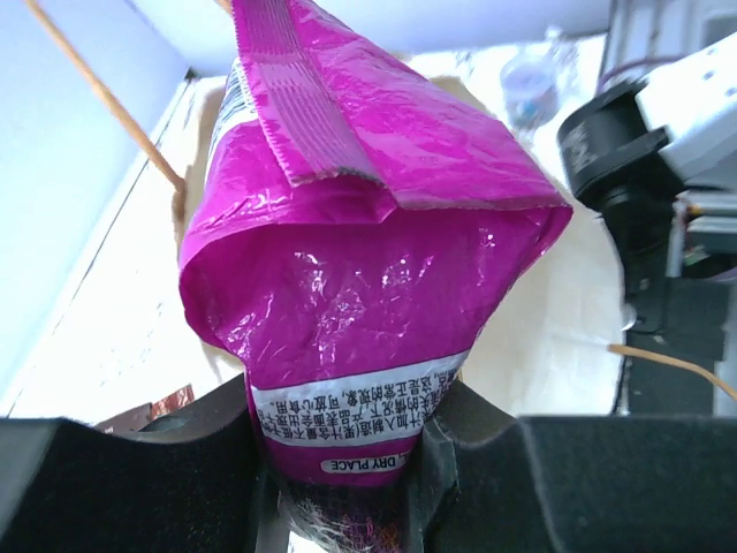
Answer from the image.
I want the one farther from the camera, the surface at (549, 39) or the surface at (337, 457).
the surface at (549, 39)
I want the one farther from the camera, the surface at (475, 30) or the surface at (628, 163).
the surface at (475, 30)
Estimate how far from the lens the surface at (253, 234) is.
7.4 centimetres
Depth estimate for the surface at (357, 419), please.
8.1 centimetres
Camera distance of the surface at (205, 304)?
7.7 centimetres
Give me the direct distance from the surface at (357, 419) to the surface at (549, 39).
62.4 centimetres
